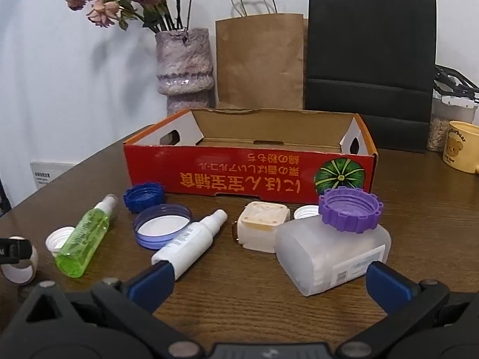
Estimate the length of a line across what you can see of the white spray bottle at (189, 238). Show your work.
Real size ~ 2.7 cm
Opposite edges: (182, 231), (203, 253)
Size in pixels = sqrt((203 - 182)**2 + (253 - 231)**2) = 30 px
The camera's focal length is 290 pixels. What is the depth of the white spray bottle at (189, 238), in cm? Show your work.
Distance = focal length * real size / size in pixels = 290 * 2.7 / 30 = 26.1 cm
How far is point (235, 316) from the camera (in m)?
0.210
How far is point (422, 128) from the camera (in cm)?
52.3
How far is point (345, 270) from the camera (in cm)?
22.1
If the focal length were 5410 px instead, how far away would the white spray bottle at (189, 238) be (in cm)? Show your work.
Distance = focal length * real size / size in pixels = 5410 * 2.7 / 30 = 486.9 cm
